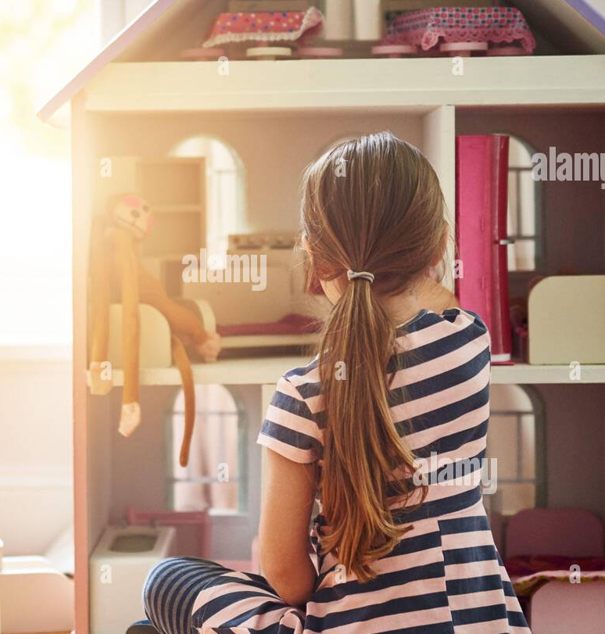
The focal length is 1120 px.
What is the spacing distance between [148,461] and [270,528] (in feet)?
2.29

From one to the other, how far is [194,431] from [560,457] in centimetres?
62

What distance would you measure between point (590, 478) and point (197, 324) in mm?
728

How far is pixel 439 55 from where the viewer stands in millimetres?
1639

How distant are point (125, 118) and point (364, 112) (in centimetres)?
39

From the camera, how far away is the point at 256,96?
153 centimetres

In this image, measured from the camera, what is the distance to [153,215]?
71.9 inches

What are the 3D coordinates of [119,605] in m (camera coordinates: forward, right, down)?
(1.57, -0.26, 0.41)

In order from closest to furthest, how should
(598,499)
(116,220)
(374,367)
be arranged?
1. (374,367)
2. (116,220)
3. (598,499)

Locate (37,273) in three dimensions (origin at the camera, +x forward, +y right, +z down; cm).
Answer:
(221, -53, -9)

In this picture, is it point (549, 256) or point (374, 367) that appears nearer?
point (374, 367)

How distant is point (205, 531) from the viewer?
1879 mm

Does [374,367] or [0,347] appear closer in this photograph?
[374,367]

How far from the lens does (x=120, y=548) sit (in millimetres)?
1645

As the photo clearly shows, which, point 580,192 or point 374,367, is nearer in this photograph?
point 374,367

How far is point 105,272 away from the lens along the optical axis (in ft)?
5.02

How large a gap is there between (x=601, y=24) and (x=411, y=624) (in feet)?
2.67

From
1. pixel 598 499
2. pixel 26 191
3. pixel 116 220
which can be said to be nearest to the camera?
pixel 116 220

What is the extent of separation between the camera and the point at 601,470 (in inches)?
72.8

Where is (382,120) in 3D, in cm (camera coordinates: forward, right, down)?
(186, 13, -32)

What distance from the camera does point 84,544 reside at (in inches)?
60.8

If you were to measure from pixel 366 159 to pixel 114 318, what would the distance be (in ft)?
1.69

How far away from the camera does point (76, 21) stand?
2.26 meters
